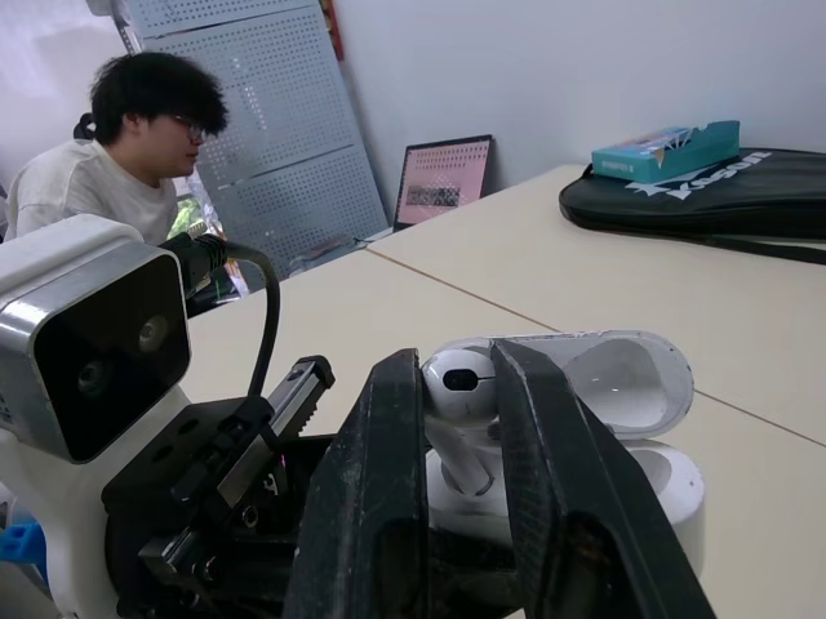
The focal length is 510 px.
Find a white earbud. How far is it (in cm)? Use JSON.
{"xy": [454, 381], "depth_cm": 9.3}
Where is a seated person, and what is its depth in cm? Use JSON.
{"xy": [123, 128], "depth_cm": 94.3}
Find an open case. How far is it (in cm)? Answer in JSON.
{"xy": [653, 446], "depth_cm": 9.5}
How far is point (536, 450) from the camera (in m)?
0.066
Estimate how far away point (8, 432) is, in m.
0.108
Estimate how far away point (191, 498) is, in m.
0.114
